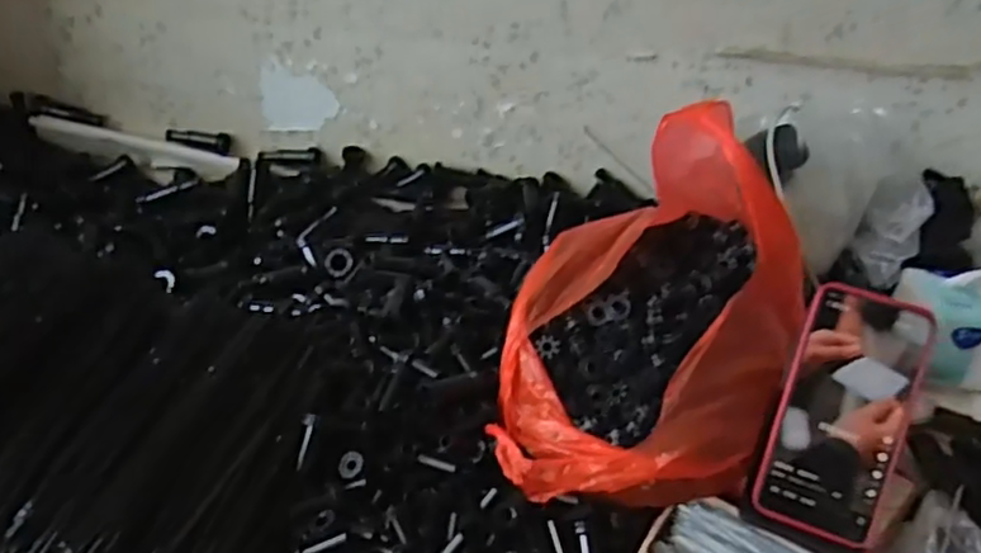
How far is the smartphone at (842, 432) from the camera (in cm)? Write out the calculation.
Opposite edges: (878, 293), (807, 535)
True size across the line of sight: about 16.9 cm
Size in pixels = sqrt((878 - 807)^2 + (535 - 293)^2) = 252 px
Focal length: about 790 px
Depth = focal length * true size / size in pixels = 790 * 16.9 / 252 = 53.0 cm
